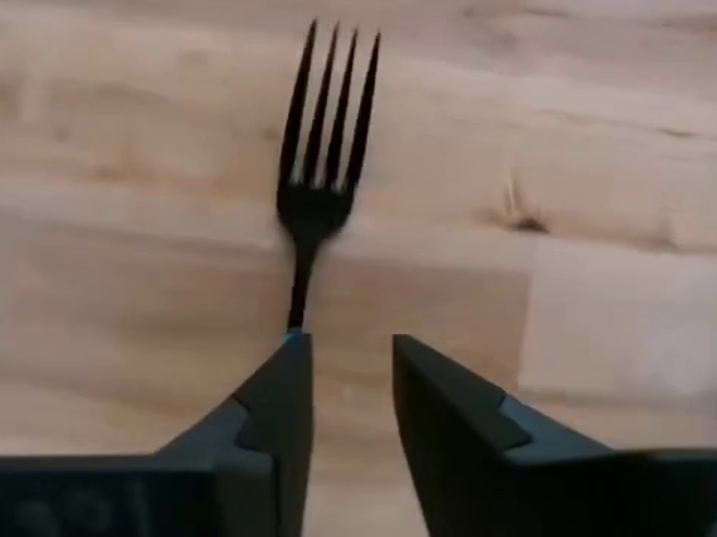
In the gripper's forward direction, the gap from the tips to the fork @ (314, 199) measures 1.5in.
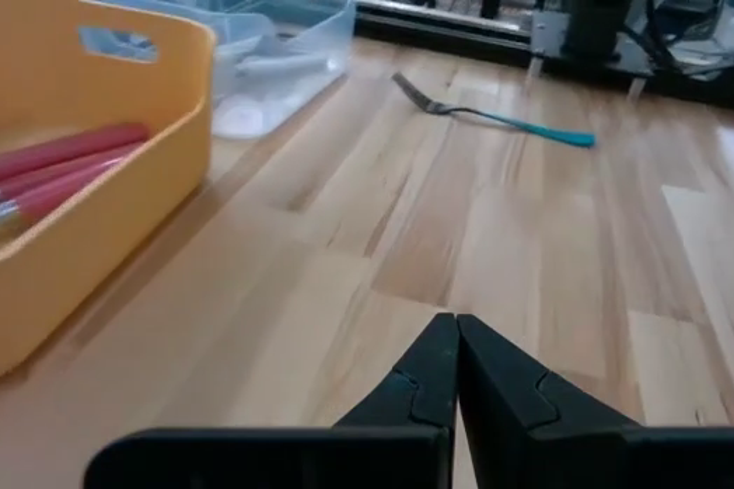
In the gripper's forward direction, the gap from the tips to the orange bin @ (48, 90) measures 7.3in.
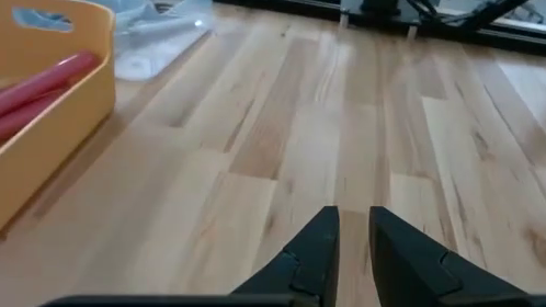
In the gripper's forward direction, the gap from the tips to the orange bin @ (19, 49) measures 8.5in.
